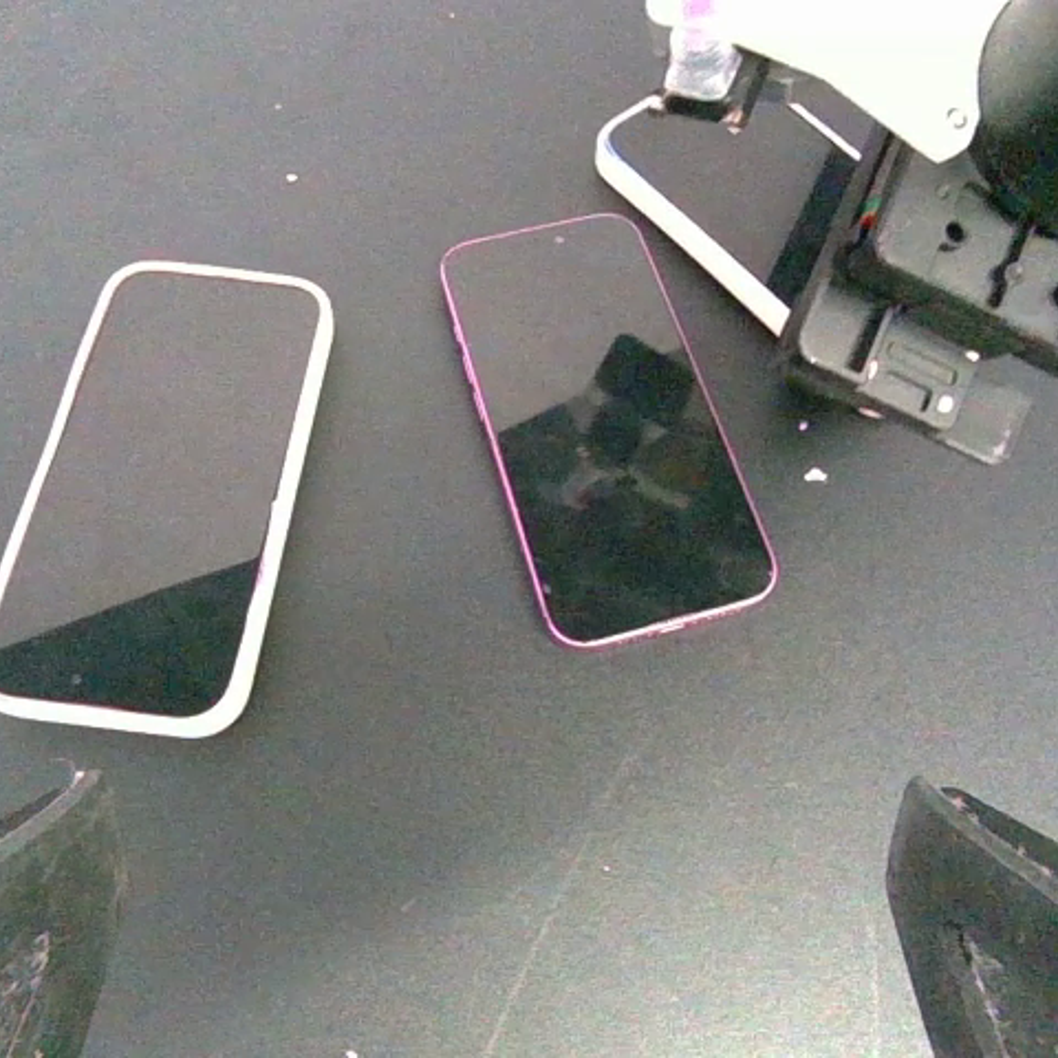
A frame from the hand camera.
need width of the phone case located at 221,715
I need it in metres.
0.078 m

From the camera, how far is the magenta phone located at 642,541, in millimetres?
258 mm

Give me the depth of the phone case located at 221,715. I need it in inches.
9.1 in

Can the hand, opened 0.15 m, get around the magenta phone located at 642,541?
yes

